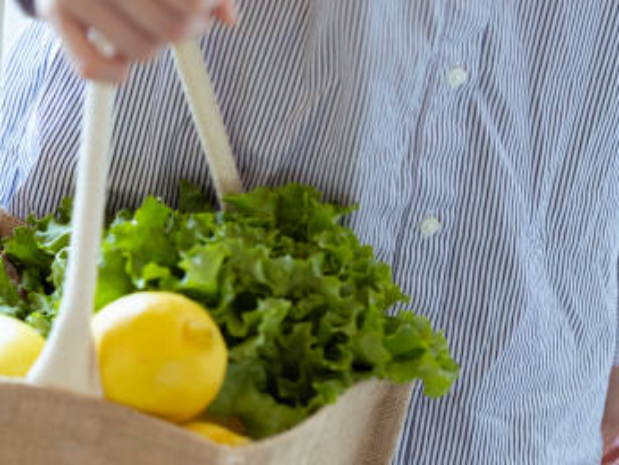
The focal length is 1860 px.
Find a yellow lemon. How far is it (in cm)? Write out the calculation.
Location: (160, 355)
Opposite edges: (97, 313), (217, 390)
Apparent size = √((217 − 97)² + (390 − 313)²) = 143 px
True size ≈ 7.0 cm
Distance from the camera = focal length × true size / apparent size = 1860 × 7.0 / 143 = 91.0 cm
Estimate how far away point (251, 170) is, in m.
1.111
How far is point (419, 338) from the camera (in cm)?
99.8
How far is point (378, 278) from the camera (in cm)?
103.3
